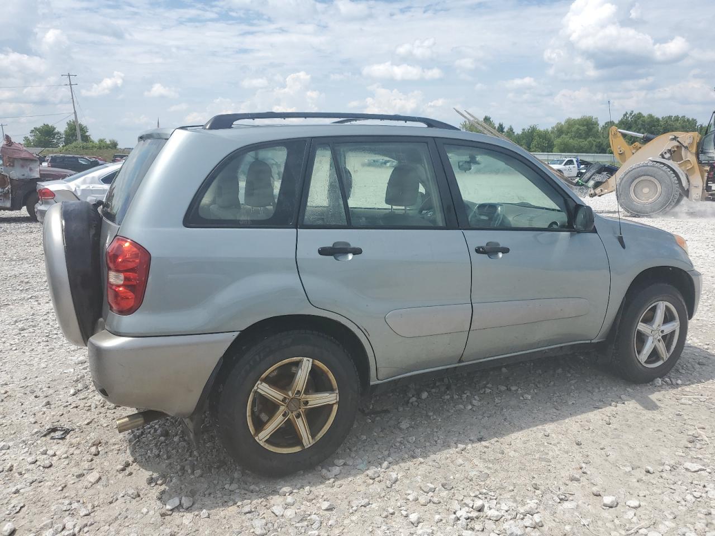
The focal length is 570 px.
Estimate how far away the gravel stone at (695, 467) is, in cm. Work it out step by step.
Endpoints: (682, 465), (706, 469)
Actual size ~ 12.9 cm
Size in the image = sqrt((706 - 682)**2 + (469 - 465)**2) = 24 px
Distance from the camera = focal length * actual size / size in the image = 570 * 12.9 / 24 = 306.4 cm
